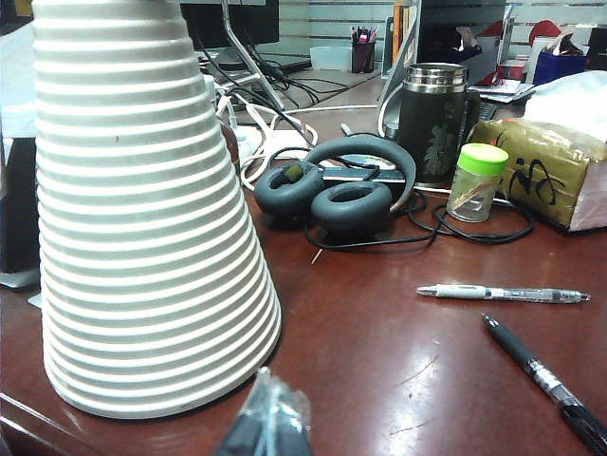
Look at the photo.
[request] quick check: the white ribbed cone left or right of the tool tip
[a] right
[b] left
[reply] [b]
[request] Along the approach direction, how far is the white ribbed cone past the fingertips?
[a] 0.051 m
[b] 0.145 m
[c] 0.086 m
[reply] [b]
